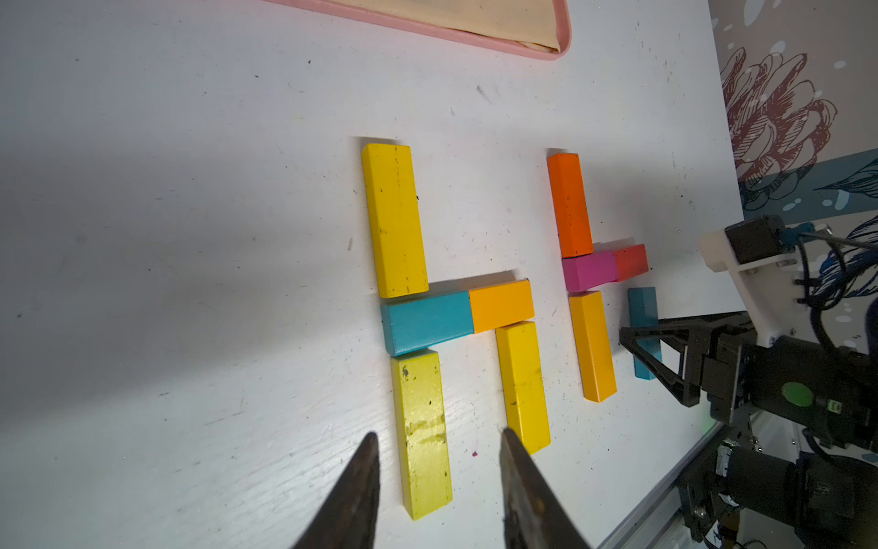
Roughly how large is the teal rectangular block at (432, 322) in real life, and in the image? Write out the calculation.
True size ~ 6.1 cm
Edges: (383, 331), (472, 316)
Apparent size = sqrt((472 - 383)**2 + (331 - 316)**2) = 90 px
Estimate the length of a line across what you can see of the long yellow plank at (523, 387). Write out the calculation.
True size ~ 3.3 cm
Edges: (503, 391), (543, 385)
Apparent size = sqrt((543 - 503)**2 + (391 - 385)**2) = 40 px
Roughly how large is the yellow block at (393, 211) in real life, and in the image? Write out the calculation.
True size ~ 9.0 cm
Edges: (385, 144), (404, 295)
Apparent size = sqrt((404 - 385)**2 + (295 - 144)**2) = 152 px
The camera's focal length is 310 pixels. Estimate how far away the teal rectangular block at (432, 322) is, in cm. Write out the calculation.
Depth = focal length * true size / apparent size = 310 * 6.1 / 90 = 21.0 cm
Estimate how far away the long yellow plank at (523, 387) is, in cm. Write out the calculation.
Depth = focal length * true size / apparent size = 310 * 3.3 / 40 = 25.6 cm
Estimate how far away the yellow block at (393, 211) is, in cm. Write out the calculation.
Depth = focal length * true size / apparent size = 310 * 9.0 / 152 = 18.4 cm
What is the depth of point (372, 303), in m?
0.196
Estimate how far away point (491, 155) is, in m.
0.255
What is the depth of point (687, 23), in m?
0.474
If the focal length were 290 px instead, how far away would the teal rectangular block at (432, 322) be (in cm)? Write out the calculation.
Depth = focal length * true size / apparent size = 290 * 6.1 / 90 = 19.7 cm
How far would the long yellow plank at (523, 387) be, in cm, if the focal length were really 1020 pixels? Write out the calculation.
Depth = focal length * true size / apparent size = 1020 * 3.3 / 40 = 84.2 cm
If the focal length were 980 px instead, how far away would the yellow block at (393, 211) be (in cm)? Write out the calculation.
Depth = focal length * true size / apparent size = 980 * 9.0 / 152 = 58.0 cm
